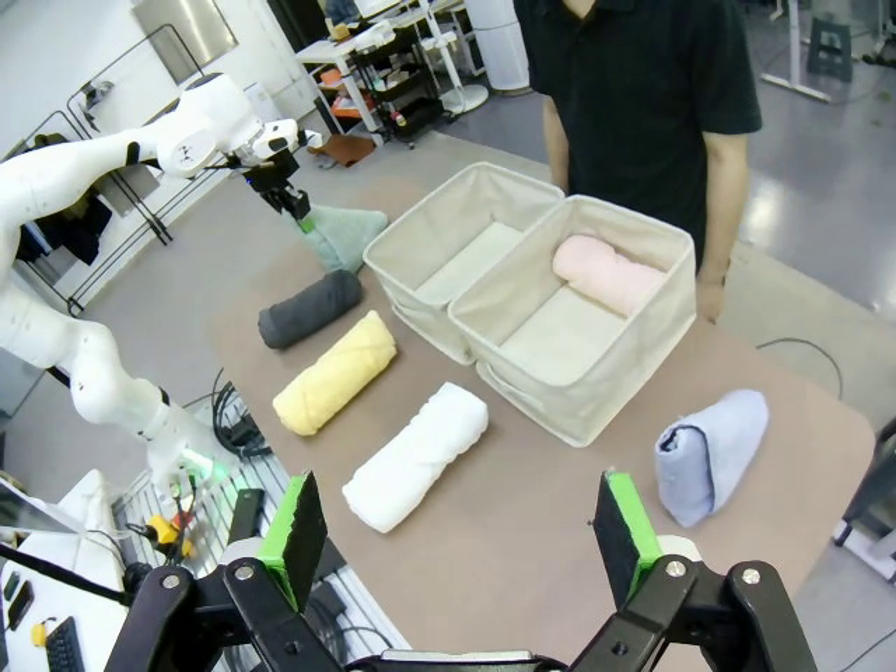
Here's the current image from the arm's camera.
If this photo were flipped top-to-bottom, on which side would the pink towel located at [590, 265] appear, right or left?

right

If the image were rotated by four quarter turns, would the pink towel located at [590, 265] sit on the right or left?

right

